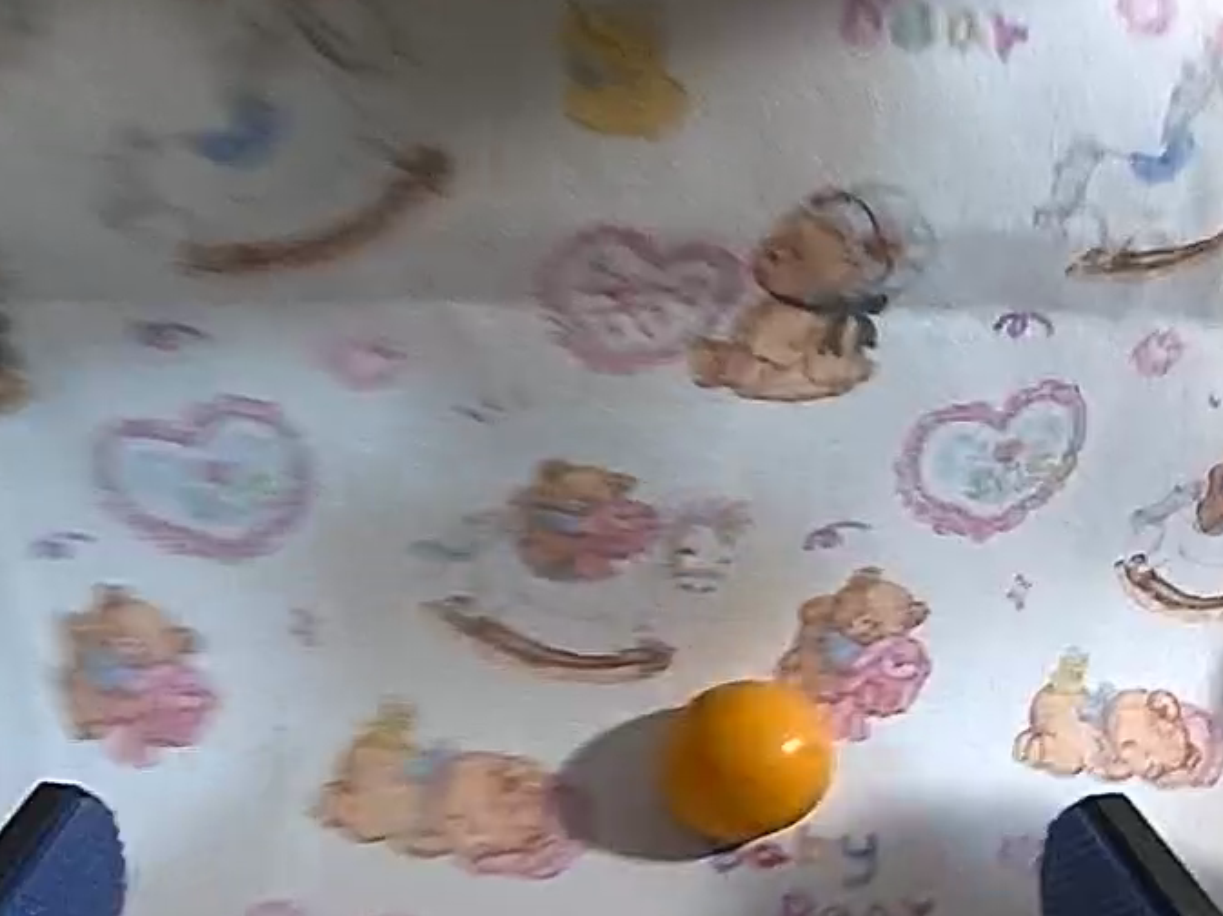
Not the length, the width: how wide is the yellow cherry tomato at <744, 758>? In inches, please. Tell me briefly. Answer: Best guess: 1.2 inches.
i need the depth for the bear-print cloth at <269, 422>
In inches, please. Tell me briefly. Answer: I'd say 6.5 inches.
